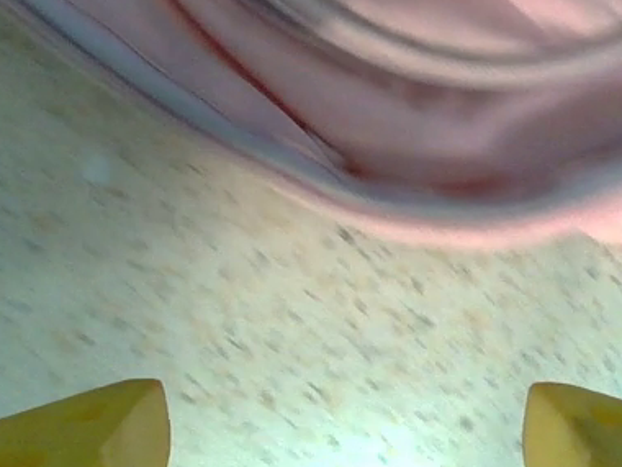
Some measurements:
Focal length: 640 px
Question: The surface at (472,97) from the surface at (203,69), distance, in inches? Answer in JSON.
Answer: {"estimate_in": 2.3}

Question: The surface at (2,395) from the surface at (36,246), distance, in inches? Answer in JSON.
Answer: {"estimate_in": 1.4}

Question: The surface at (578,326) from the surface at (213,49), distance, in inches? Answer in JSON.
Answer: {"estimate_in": 6.5}

